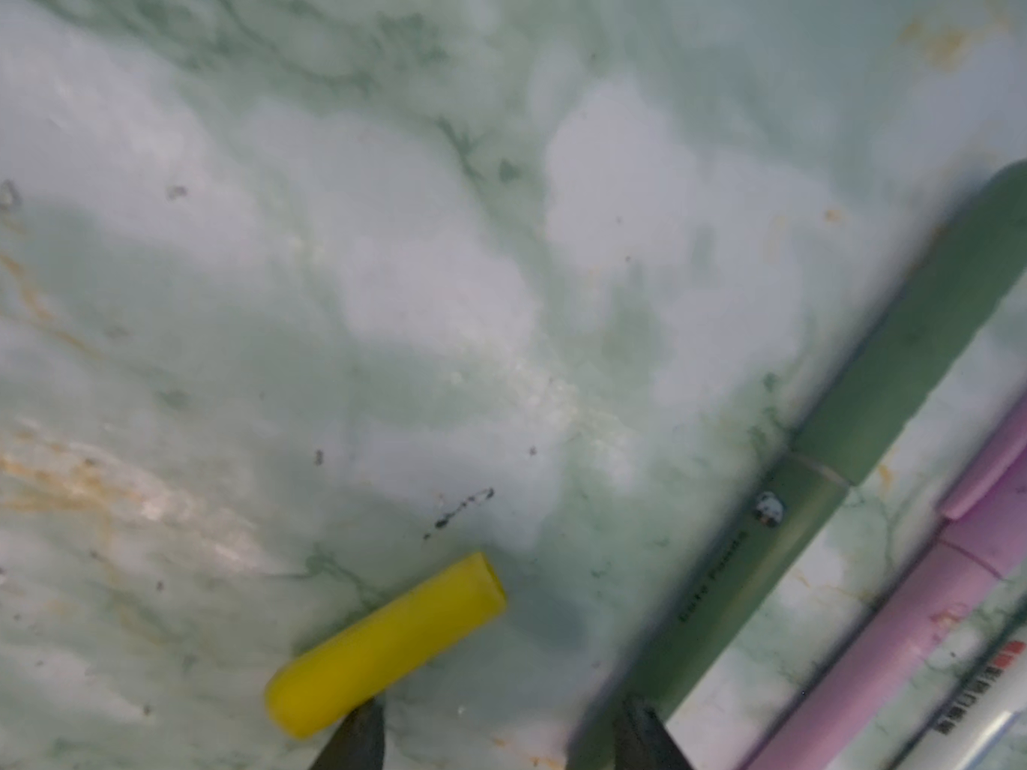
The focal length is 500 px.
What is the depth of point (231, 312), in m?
0.074
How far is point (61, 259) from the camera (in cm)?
6.8
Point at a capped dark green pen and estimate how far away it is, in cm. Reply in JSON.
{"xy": [828, 482], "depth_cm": 9.3}
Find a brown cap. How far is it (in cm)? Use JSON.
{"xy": [1013, 684], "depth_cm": 12.5}
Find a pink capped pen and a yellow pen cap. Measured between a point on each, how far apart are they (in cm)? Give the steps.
Pink capped pen: pixel (983, 576), depth ≈ 10.6 cm
Yellow pen cap: pixel (387, 647), depth ≈ 8.7 cm
Offset in the image plane ≈ 12.2 cm
Depth offset = 10.6 − 8.7 = 1.9 cm
Straight-line distance = √(offset in the image plane² + depth offset²) = √(12.2² + 1.9²) = 12.3 cm
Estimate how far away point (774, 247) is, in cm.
8.8
